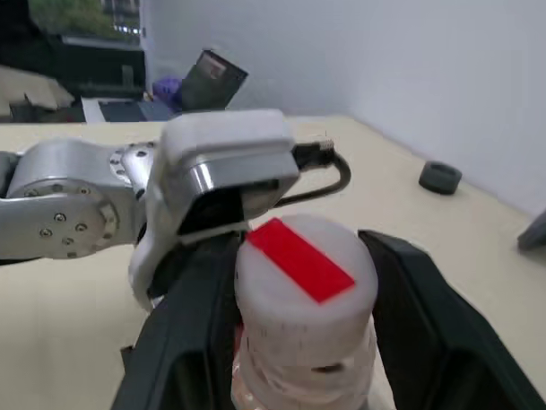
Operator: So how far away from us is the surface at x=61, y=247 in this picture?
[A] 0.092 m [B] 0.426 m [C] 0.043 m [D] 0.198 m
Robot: [D] 0.198 m
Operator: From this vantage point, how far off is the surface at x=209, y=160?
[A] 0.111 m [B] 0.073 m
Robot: [A] 0.111 m
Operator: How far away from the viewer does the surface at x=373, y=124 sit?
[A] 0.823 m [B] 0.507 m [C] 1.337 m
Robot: [A] 0.823 m
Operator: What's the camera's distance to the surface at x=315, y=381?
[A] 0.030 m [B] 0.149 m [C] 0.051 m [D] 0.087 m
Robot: [D] 0.087 m
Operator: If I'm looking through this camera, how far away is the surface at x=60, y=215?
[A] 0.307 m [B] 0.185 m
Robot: [B] 0.185 m
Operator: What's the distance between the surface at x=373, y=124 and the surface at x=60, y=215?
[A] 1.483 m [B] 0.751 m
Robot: [B] 0.751 m
